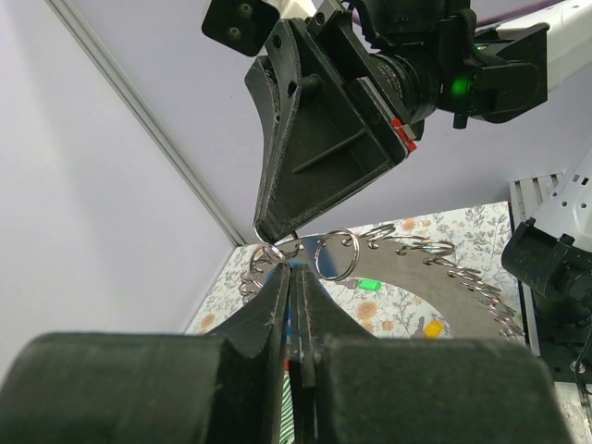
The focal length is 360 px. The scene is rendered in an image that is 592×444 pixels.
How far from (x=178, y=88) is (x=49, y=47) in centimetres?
25.8

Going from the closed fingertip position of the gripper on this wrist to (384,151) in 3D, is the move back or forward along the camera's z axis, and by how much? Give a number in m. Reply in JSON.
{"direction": "forward", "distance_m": 0.040}

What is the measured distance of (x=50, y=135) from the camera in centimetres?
70.4

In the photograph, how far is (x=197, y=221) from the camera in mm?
994

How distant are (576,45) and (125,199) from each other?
32.49 inches

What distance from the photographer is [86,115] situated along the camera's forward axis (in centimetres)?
77.1

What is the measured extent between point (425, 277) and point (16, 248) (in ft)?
2.40

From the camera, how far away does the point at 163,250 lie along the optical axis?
2.911 feet

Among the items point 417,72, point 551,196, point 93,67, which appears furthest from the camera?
point 93,67

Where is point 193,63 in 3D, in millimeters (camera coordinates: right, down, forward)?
(-224, -351, 765)

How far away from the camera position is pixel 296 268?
0.13 meters

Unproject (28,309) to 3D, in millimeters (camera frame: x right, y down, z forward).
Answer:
(-482, 147, 634)

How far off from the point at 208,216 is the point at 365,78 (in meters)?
0.89

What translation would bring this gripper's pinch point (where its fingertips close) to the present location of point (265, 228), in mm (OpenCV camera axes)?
(-11, -18, 9)

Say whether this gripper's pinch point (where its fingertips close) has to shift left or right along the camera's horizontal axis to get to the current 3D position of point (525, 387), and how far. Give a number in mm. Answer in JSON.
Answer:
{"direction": "right", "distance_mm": 23}

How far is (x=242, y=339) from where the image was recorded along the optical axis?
7.1 cm

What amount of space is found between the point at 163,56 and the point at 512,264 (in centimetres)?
77.5

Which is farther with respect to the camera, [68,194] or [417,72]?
[68,194]

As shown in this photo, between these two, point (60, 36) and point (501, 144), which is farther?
point (60, 36)

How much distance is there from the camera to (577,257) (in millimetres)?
383

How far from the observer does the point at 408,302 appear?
0.62m

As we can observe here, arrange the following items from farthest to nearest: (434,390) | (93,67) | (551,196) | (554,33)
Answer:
(93,67) > (551,196) > (554,33) > (434,390)

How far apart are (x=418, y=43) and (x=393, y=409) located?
0.27 m

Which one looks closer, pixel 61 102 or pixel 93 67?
pixel 61 102

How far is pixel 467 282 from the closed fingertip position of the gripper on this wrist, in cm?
8.0

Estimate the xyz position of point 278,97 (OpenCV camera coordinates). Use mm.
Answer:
(-11, -73, 203)

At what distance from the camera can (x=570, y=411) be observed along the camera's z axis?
402mm
